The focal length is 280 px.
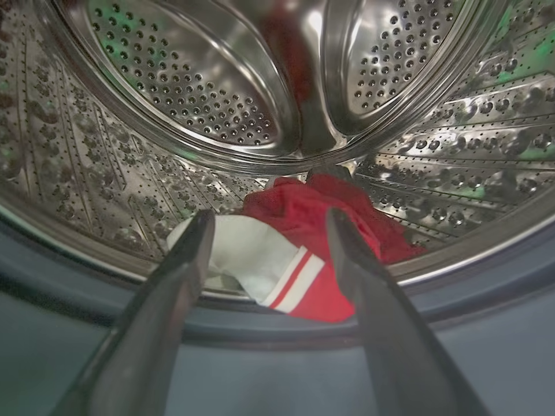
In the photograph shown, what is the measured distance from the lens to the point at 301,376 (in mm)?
158

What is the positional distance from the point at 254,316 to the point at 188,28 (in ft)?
1.182

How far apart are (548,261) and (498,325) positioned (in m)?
0.042

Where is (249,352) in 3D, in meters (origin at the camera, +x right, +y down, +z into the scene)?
(-0.016, 0.083, 0.165)

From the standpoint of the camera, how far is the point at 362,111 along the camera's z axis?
427 millimetres

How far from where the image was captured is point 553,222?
0.487 feet

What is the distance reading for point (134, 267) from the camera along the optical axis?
0.525 feet

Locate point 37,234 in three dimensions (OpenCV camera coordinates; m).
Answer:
(-0.116, 0.013, 0.134)

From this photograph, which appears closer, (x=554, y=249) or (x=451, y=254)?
(x=554, y=249)

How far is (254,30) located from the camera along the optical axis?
35.3 centimetres

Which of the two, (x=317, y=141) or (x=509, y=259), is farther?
(x=317, y=141)

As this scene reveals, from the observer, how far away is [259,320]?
0.582ft

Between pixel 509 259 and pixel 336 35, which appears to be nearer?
pixel 509 259

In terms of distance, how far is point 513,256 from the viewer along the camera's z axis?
157mm

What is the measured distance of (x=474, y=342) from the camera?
147mm

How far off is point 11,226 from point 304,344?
163 millimetres

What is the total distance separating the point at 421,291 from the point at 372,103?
0.324 meters

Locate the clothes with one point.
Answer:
[307, 231]
